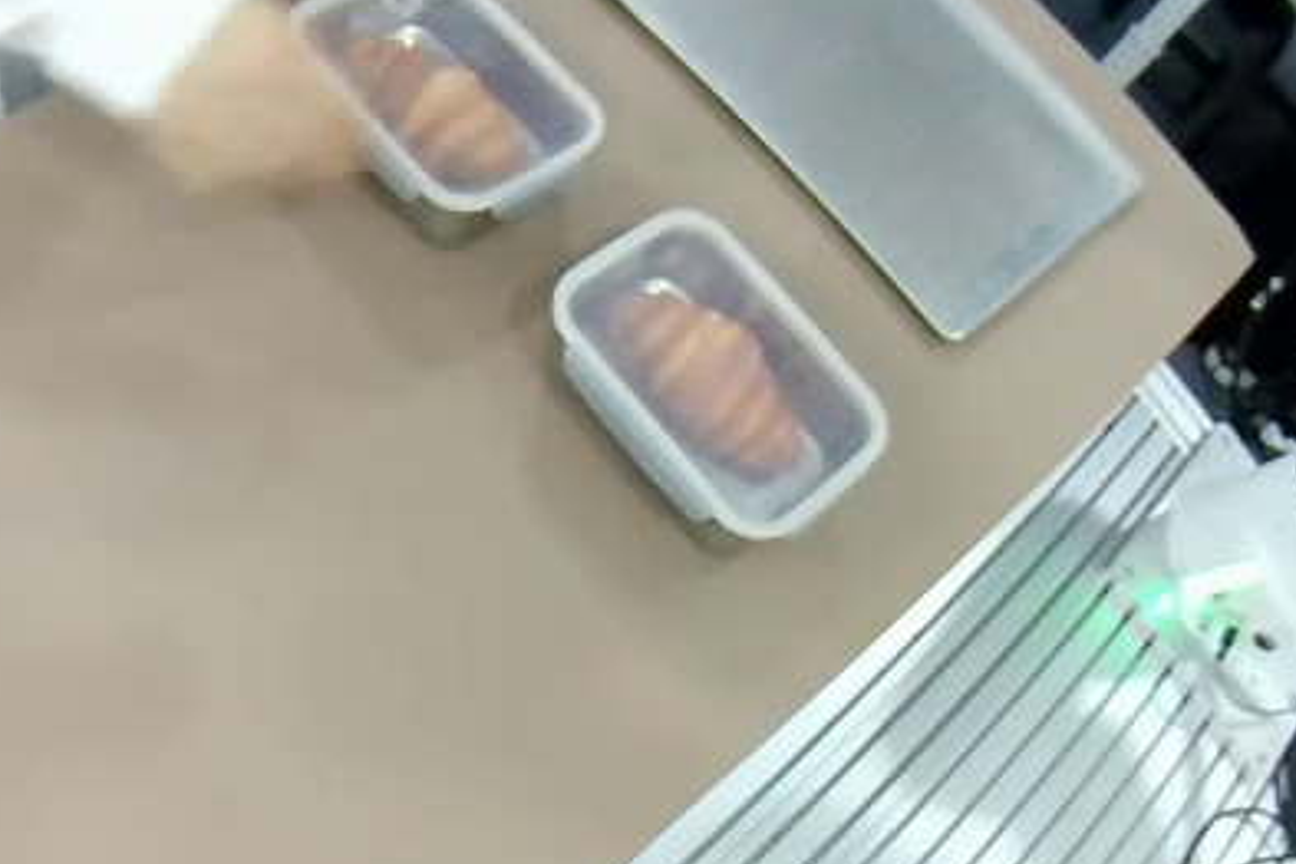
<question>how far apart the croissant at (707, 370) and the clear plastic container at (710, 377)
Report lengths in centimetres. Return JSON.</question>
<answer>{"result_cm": 0.4}</answer>
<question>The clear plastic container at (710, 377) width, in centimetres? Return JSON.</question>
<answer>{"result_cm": 19.6}</answer>
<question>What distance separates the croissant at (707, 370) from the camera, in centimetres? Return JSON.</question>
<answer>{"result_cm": 67.7}</answer>
